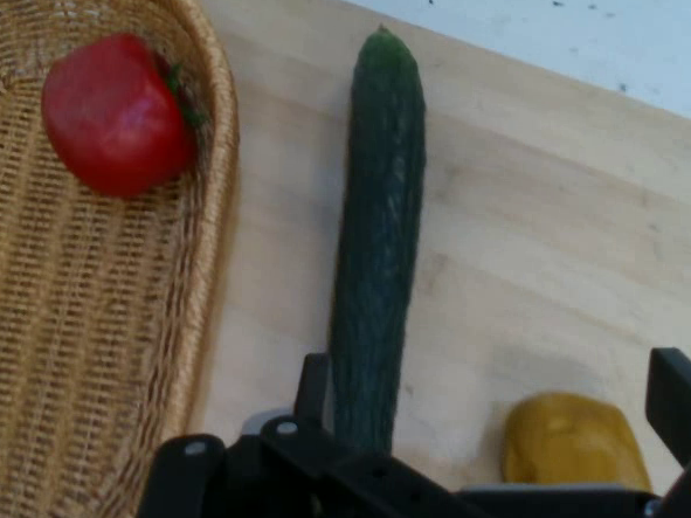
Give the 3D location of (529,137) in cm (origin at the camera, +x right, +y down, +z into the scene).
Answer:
(9.9, -6.5, 37.9)

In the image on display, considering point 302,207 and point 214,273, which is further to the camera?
point 302,207

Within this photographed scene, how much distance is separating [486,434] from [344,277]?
100 millimetres

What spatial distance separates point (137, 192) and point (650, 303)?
0.841ft

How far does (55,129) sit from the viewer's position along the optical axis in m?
0.334

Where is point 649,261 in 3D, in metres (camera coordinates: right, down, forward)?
(0.148, 0.001, 0.346)

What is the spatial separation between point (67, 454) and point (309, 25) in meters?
0.268

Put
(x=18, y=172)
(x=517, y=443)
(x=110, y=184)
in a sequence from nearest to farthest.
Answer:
(x=517, y=443), (x=110, y=184), (x=18, y=172)

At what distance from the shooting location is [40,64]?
41.6 centimetres

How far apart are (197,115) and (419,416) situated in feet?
0.609

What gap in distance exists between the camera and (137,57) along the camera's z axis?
0.335 meters

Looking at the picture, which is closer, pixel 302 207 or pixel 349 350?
pixel 349 350

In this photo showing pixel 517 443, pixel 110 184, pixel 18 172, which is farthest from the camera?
pixel 18 172

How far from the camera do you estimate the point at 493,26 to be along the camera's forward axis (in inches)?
16.26

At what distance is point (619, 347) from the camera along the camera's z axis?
335 millimetres

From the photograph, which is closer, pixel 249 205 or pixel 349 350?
pixel 349 350

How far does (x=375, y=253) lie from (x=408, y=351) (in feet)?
0.200

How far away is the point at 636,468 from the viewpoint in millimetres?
272

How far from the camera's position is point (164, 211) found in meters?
0.382

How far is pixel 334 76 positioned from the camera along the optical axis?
0.406 m

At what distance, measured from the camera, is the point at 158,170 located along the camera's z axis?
0.346 m

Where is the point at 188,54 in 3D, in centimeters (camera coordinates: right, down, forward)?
(-7.9, -10.3, 35.7)

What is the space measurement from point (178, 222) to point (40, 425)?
119mm
